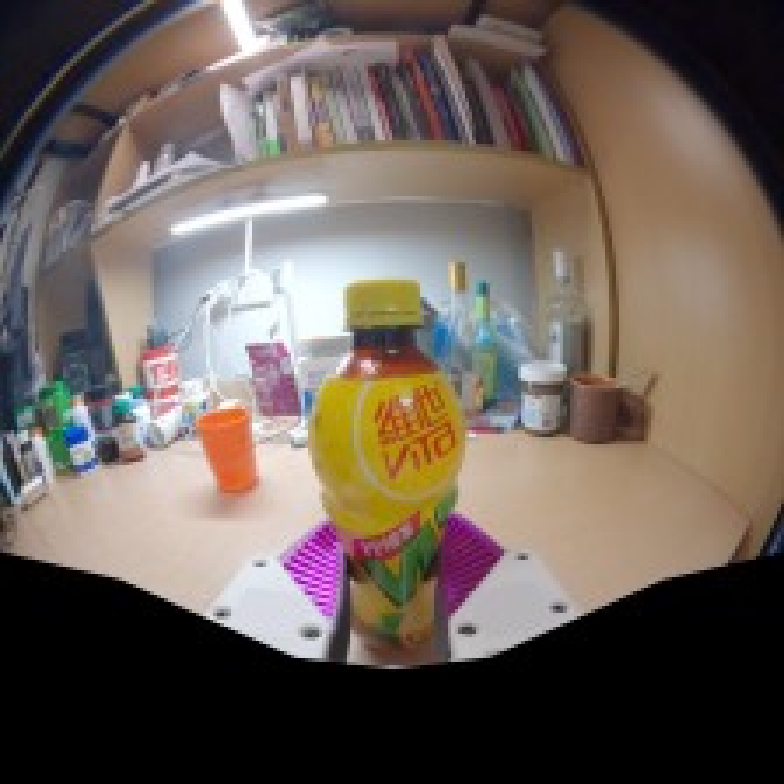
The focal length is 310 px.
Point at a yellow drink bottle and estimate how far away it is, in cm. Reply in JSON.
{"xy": [386, 435], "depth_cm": 8.5}
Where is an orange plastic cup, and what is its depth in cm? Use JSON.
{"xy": [225, 439], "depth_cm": 31.8}
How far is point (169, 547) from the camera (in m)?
0.215
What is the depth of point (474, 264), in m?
0.733
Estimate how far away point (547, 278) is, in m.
0.618
